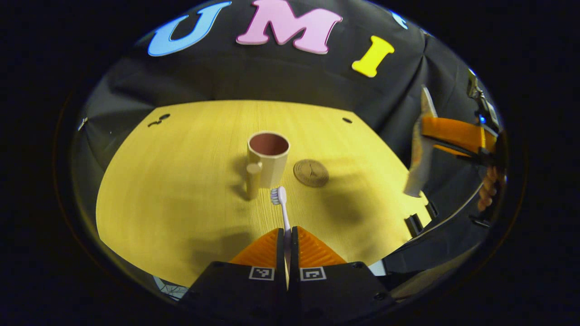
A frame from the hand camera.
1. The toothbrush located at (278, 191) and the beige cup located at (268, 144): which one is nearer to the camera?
toothbrush
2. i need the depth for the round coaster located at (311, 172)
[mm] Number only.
341
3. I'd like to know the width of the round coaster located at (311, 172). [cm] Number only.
8.9
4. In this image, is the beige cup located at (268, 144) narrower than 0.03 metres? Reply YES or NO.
NO.
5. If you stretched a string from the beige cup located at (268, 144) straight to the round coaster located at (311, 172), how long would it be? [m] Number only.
0.129
